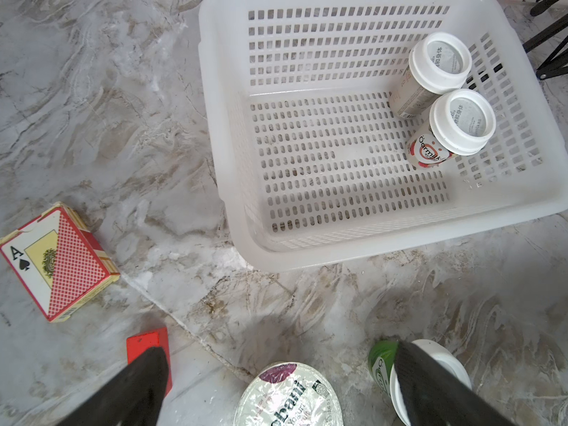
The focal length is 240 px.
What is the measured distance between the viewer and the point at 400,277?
0.30m

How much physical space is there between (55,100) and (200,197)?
0.680 ft

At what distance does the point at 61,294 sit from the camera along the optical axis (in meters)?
0.23

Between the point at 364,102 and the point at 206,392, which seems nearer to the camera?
the point at 206,392

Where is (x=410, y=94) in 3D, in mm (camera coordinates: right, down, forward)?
(157, -137, 301)

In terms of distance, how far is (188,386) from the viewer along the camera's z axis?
0.779 ft

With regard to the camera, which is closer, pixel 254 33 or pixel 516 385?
pixel 254 33

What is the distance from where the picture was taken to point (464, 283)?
0.31 metres

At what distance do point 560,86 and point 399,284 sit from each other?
0.46m

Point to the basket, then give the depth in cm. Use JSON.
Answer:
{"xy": [405, 235], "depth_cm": 19.6}

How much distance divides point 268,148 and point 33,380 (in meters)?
0.33

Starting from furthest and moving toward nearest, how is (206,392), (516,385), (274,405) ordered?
(516,385) > (206,392) > (274,405)

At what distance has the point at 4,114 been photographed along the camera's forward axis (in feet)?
0.91

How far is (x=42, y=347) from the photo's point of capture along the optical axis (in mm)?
228

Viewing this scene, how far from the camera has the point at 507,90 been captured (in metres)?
0.27

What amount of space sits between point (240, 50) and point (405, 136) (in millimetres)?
239

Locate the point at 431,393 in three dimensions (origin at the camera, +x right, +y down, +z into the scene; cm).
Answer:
(4.5, 5.1, 7.1)

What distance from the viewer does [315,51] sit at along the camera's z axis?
0.29 meters
